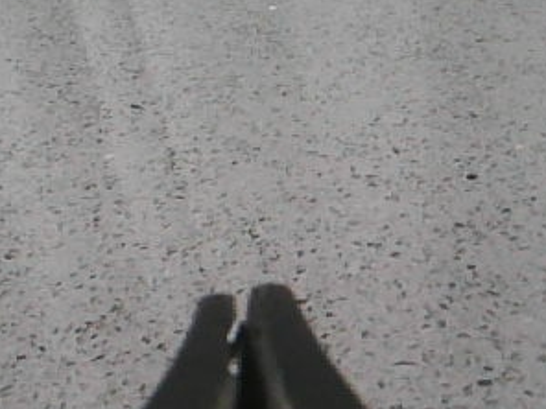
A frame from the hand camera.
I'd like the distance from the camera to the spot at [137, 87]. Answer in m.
0.344 meters.
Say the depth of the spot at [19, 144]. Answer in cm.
31.6 centimeters.
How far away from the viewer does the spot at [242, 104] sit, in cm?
32.5 centimeters.
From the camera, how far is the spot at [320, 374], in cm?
9.2 centimeters.
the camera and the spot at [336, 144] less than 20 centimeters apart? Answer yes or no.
No.
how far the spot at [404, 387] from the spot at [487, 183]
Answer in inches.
3.3 inches.
